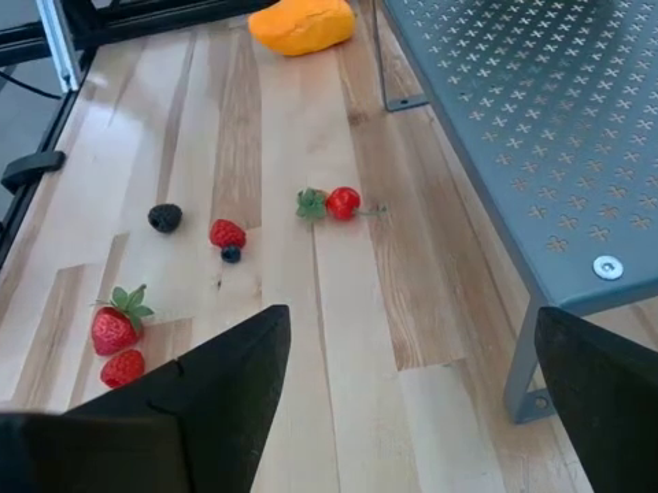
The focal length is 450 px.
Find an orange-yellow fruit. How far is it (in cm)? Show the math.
Pixel: (299, 26)
Edges: (250, 28), (352, 28)
Size in pixels = 352 - 250 = 102 px
Real size ≈ 11.4 cm
Depth = focal length × real size / size in pixels = 450 × 11.4 / 102 = 50.3 cm
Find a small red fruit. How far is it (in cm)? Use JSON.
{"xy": [117, 326], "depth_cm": 29.8}
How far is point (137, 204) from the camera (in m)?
0.404
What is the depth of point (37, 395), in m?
0.298
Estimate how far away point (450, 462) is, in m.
0.239
